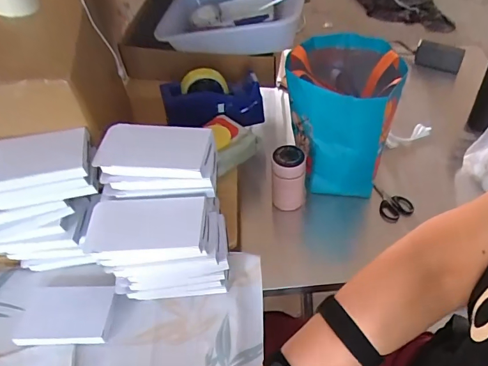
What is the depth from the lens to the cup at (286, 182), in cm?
77.8
